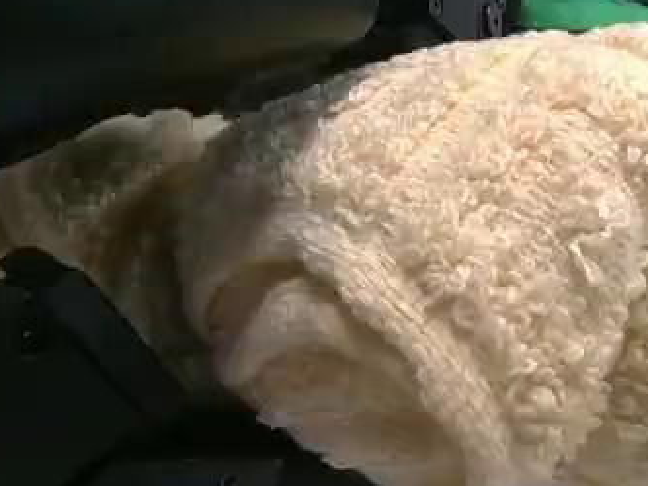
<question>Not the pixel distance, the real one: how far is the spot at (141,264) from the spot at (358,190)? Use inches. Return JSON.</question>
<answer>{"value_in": 1.2}</answer>
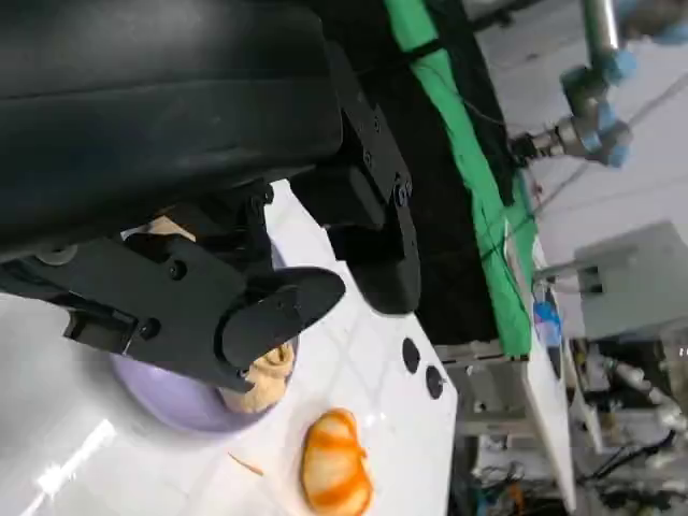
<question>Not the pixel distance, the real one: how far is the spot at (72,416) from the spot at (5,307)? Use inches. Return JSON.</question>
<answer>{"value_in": 3.0}</answer>
